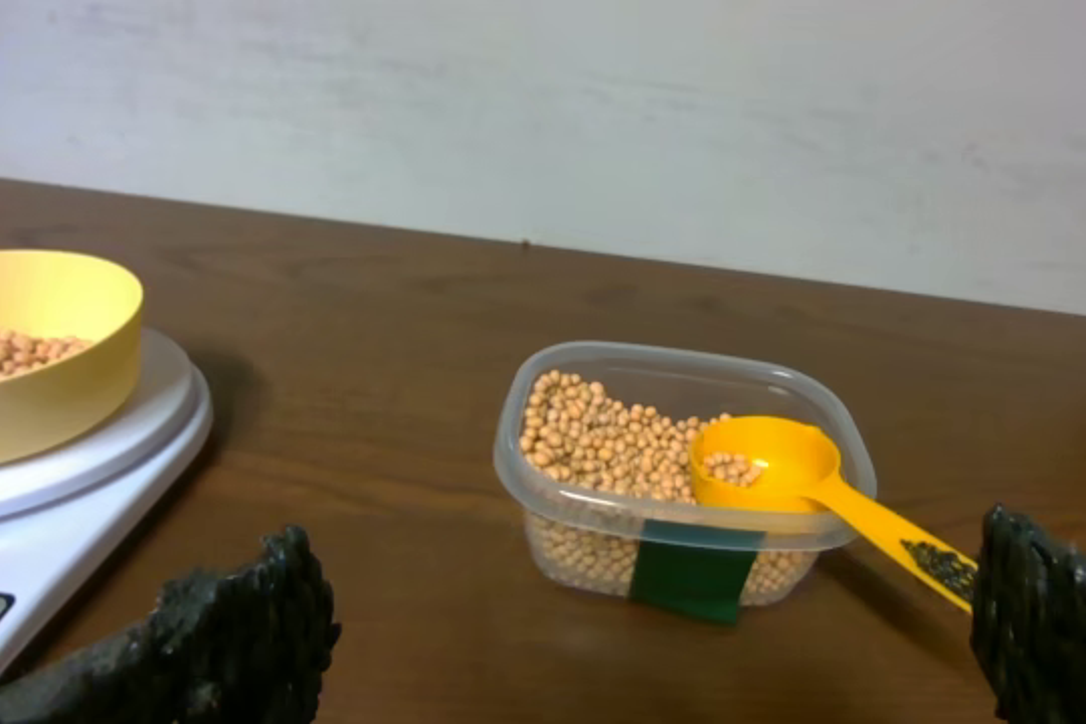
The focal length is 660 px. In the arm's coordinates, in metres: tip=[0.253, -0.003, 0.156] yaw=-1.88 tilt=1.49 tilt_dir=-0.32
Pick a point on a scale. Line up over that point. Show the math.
Scale: at (79, 491)
Going straight down, the gripper lands: below the image
Gap right in the image ≈ -0.214 m
Gap up in the image ≈ 0.137 m
Image right, in the arm's axes = (cos(yaw), sin(yaw)) = (cos(-1.88), sin(-1.88)) = (-0.304, -0.953)
Image up, in the arm's axes = (-sin(yaw), cos(yaw)) = (0.953, -0.304)
Move = gap right × image right + gap up × image up = -0.214 × (-0.304, -0.953) + 0.137 × (0.953, -0.304) = (0.196, 0.162) m
New position = tip + move = (0.253, -0.003) + (0.196, 0.162) = (0.449, 0.159) m
Length of the move = √(0.196² + 0.162²) = 0.254 m
Lined up already (within 0.02 m)? 0.254 ≥ 0.02, so no
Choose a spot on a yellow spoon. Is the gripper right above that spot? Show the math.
Yellow spoon: at (785, 495)
Going straight down, the gripper lands: below the image
Gap right in the image ≈ 0.074 m
Gap up in the image ≈ 0.143 m
Image right, in the arm's axes = (cos(yaw), sin(yaw)) = (cos(-1.88), sin(-1.88)) = (-0.304, -0.953)
Image up, in the arm's axes = (-sin(yaw), cos(yaw)) = (0.953, -0.304)
Move = gap right × image right + gap up × image up = 0.074 × (-0.304, -0.953) + 0.143 × (0.953, -0.304) = (0.114, -0.114) m
New position = tip + move = (0.253, -0.003) + (0.114, -0.114) = (0.367, -0.117) m
Length of the move = √(0.114² + (-0.114)²) = 0.161 m
Lined up (within 0.02 m)? 0.161 ≥ 0.02, so no
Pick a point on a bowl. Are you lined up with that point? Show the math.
Bowl: at (69, 294)
Going straight down, the gripper lands: below the image
Gap right in the image ≈ -0.261 m
Gap up in the image ≈ 0.214 m
Image right, in the arm's axes = (cos(yaw), sin(yaw)) = (cos(-1.88), sin(-1.88)) = (-0.304, -0.953)
Image up, in the arm's axes = (-sin(yaw), cos(yaw)) = (0.953, -0.304)
Move = gap right × image right + gap up × image up = -0.261 × (-0.304, -0.953) + 0.214 × (0.953, -0.304) = (0.283, 0.184) m
New position = tip + move = (0.253, -0.003) + (0.283, 0.184) = (0.536, 0.181) m
Length of the move = √(0.283² + 0.184²) = 0.338 m
Lined up (within 0.02 m)? 0.338 ≥ 0.02, so no
